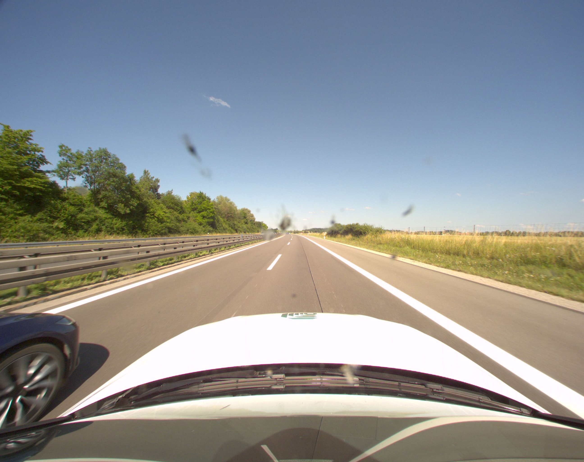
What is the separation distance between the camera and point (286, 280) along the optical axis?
6.78 metres

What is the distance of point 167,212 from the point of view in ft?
141

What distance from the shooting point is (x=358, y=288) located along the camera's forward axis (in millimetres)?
5856

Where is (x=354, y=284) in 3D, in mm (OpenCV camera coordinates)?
(1672, 1542, 6284)

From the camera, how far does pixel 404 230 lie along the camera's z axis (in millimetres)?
20291

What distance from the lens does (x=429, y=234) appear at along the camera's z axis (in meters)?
15.6

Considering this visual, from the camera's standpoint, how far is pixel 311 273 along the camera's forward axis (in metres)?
7.94

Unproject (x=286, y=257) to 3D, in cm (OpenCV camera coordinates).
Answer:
(-59, 164, 1332)

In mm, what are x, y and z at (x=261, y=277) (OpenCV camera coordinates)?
(-1156, 1582, 7331)

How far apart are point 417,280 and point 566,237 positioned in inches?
243

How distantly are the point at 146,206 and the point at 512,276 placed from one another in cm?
4419

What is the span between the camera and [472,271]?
815cm

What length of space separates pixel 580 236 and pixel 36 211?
126 ft

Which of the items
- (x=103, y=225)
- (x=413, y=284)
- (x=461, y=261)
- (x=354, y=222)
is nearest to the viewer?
(x=413, y=284)

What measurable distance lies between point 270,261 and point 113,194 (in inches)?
1268

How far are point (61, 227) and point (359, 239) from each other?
110ft

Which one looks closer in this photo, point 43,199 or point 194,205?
point 43,199

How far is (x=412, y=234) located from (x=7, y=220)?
1379 inches

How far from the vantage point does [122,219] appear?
31.8m

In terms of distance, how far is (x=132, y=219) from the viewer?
108ft

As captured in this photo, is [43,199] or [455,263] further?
[43,199]

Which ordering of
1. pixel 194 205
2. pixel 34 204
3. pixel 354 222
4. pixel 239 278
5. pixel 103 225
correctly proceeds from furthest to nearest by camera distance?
pixel 194 205 → pixel 354 222 → pixel 103 225 → pixel 34 204 → pixel 239 278

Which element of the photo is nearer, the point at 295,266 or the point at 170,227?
the point at 295,266
